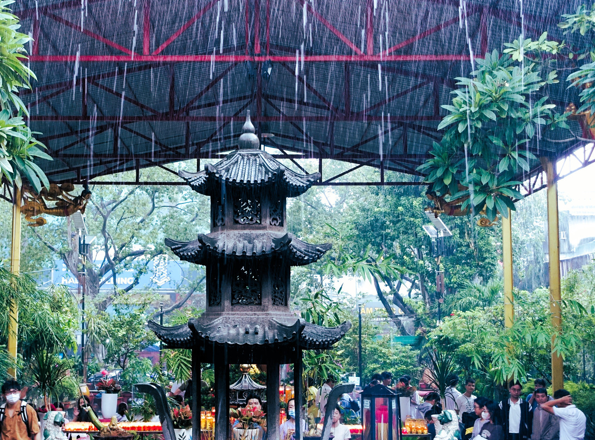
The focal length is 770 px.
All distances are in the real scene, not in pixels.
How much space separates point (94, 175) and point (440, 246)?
30.7 feet

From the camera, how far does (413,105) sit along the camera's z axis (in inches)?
492

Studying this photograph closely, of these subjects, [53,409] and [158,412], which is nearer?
[158,412]

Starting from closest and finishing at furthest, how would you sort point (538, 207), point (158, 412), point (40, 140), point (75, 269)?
point (158, 412)
point (40, 140)
point (75, 269)
point (538, 207)

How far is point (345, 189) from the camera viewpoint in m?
26.7

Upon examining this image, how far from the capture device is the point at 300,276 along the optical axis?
77.5ft

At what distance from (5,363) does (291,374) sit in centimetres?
482

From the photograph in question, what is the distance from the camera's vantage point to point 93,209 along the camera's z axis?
23346 mm

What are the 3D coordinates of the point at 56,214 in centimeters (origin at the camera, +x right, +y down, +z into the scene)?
(-446, -10, 1400)

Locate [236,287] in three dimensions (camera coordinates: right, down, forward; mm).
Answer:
(-441, 485, 5522)

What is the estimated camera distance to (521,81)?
27.3 ft

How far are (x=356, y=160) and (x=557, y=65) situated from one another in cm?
503

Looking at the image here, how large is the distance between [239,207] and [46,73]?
20.2ft

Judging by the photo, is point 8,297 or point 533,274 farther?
point 533,274

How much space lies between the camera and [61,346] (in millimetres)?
12707

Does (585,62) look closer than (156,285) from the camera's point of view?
Yes

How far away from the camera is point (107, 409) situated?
11.2m

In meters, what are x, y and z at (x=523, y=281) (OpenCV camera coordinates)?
(7.39, 2.01, 25.86)

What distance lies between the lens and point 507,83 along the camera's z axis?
842 centimetres

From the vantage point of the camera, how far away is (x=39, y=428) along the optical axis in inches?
265

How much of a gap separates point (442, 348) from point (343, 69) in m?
6.83

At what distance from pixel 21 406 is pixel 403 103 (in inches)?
309

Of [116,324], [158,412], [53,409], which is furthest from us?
[116,324]
